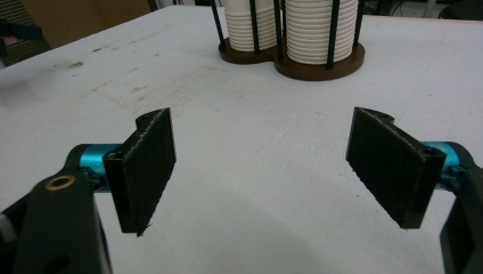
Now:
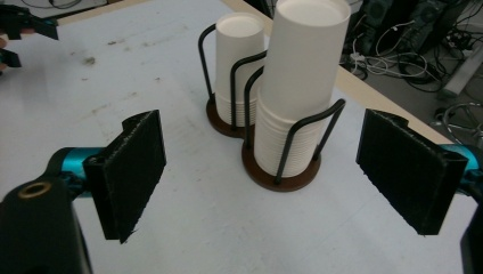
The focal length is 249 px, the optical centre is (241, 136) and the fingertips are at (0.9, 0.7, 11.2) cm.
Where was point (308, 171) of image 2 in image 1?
[355, 54]
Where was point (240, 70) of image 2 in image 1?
out of view
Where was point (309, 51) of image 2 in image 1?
out of view
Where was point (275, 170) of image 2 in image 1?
[324, 56]
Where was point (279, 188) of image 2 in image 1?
[335, 75]
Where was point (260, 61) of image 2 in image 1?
out of view
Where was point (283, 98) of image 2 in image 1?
out of view
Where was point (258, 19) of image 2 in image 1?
out of view
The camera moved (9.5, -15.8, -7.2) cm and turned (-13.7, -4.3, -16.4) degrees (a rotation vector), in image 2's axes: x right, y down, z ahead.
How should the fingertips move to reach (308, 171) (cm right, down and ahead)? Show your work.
Same point in image 1: (355, 54)
Lens distortion: small
Without the rotation = (355, 54) rotated by (13.7, 4.3, 16.4) degrees = (422, 22)
Parallax in y = 22 − 171 = -149 px
Pixels from centre = 22 − 136 = -114 px
Depth = (focal length × move down − pixels from centre × move ahead) ÷ parallax = (249 × (-15.8) − (-114) × (-7.2)) ÷ (-149) = (-3934.2 − 820.8) ÷ (-149) = -4755 ÷ (-149) = 31.9 cm
Right of the camera = (x − centre x) × depth ÷ focal length = (308 − 241) × 31.9 ÷ 249 = 8.6 cm
Down from the camera = (y − centre y) × depth ÷ focal length = (171 − 136) × 31.9 ÷ 249 = 4.5 cm
Offset = (right, down, depth) − fingertips = (8.6, 4.5, 31.9) − (0.9, 0.7, 11.2) = (7.7, 3.8, 20.7) cm
If I closed now, would that point be between the fingertips? no
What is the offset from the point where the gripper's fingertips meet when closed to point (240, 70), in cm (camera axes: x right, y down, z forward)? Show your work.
Same point in image 1: out of view, so can't triangulate
Depth by eye ≈ 28.8 cm
Right of the camera = (x − centre x) × depth ÷ focal length = (240 − 241) × 28.8 ÷ 249 = -0.1 cm
Down from the camera = (y − centre y) × depth ÷ focal length = (70 − 136) × 28.8 ÷ 249 = -7.6 cm
Offset = (right, down, depth) − fingertips = (-0.1, -7.6, 28.8) − (0.9, 0.7, 11.2) = (-1.0, -8.3, 17.6) cm
If I closed now, would that point be between the fingertips? no
